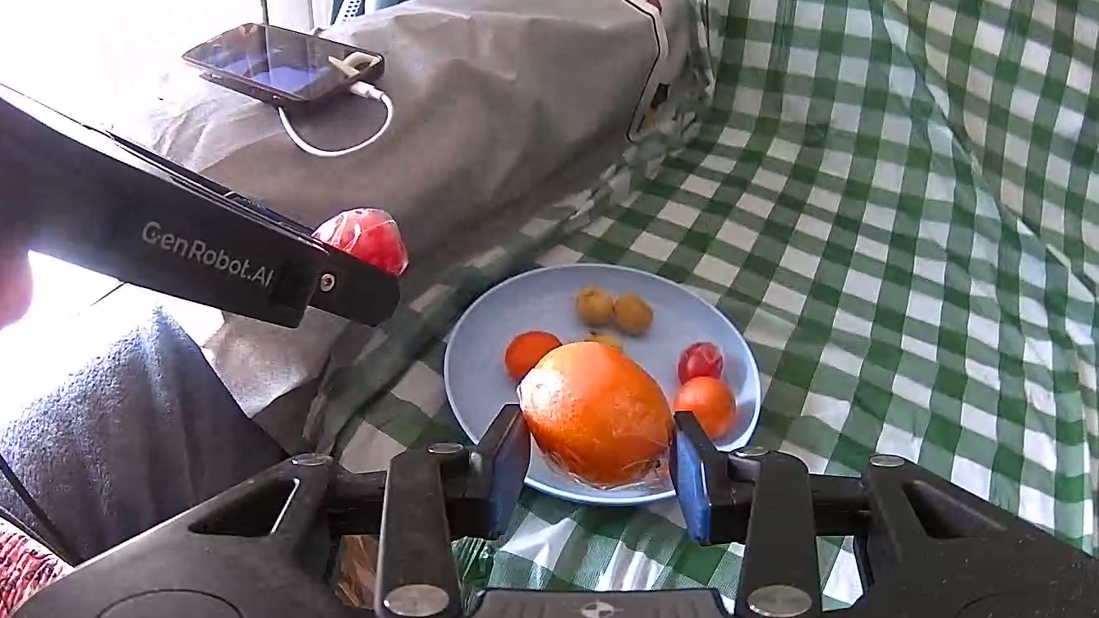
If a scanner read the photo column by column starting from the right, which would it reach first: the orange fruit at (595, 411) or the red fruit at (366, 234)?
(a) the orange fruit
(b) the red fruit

a

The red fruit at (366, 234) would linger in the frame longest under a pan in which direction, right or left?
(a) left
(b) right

a

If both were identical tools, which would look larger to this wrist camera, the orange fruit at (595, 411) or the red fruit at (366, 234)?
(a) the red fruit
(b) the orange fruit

b

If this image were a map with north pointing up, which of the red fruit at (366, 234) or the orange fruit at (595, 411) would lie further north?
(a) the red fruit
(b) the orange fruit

a

